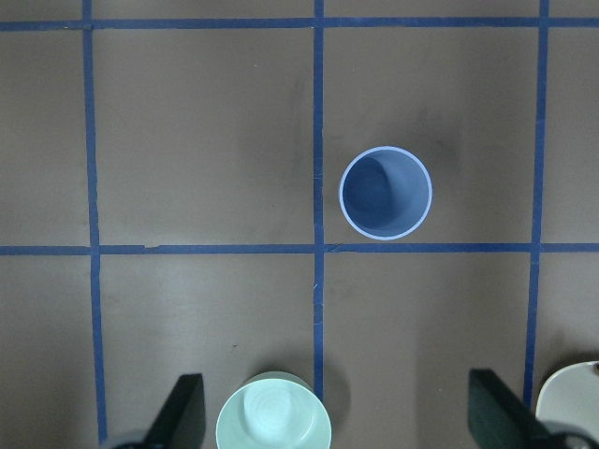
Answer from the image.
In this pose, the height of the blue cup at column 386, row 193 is 96 millimeters.
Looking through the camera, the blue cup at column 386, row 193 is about 467 millimeters away.
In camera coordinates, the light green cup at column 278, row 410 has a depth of 493 millimeters.
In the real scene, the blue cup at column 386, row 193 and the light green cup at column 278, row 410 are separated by 272 millimeters, point to point.
